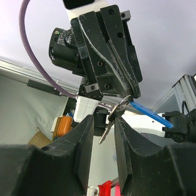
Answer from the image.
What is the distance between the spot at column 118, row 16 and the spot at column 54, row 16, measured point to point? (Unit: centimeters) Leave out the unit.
46.4
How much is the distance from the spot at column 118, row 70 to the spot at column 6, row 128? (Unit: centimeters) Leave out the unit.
280.9
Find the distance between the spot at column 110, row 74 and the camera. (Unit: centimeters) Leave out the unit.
18.5
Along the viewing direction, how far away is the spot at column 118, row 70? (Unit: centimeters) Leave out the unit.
15.2
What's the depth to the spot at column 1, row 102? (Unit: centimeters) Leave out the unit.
278.3
